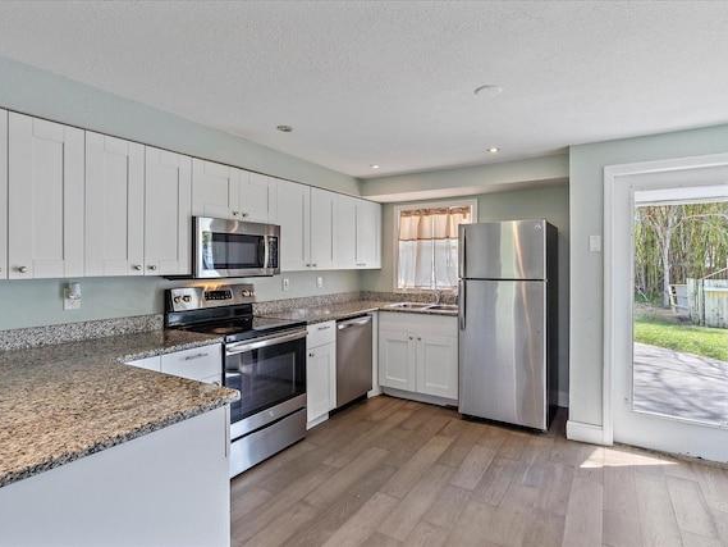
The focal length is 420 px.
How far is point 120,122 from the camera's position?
251 cm

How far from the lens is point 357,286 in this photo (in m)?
4.99

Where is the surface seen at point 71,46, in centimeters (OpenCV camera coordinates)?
(-130, -101, 194)

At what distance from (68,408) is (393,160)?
3.08 metres

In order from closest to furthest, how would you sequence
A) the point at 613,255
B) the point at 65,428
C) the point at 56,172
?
the point at 65,428 < the point at 56,172 < the point at 613,255

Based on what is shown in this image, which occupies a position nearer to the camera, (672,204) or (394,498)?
(394,498)

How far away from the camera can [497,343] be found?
3425 mm

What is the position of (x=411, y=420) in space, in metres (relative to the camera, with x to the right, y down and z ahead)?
(0.41, 1.25, 3.58)

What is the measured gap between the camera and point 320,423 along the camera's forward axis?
3503mm

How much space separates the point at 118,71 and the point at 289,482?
245 cm

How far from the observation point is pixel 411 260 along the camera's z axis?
472 cm

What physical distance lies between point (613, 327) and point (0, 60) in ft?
13.1

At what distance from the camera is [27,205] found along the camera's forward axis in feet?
6.72

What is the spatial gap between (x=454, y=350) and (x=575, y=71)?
2.43 m

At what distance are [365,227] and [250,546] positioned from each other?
316 centimetres

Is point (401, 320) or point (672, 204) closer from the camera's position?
point (672, 204)

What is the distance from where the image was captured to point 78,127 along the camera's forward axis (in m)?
2.25

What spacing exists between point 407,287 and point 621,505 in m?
2.86

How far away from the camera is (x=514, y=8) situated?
1.55m

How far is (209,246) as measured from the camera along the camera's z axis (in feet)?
9.34

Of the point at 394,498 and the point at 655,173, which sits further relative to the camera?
the point at 655,173

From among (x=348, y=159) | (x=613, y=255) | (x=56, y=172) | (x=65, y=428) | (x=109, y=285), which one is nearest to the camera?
(x=65, y=428)

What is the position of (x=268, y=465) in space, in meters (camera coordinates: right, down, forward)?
(-0.63, 1.27, 2.82)
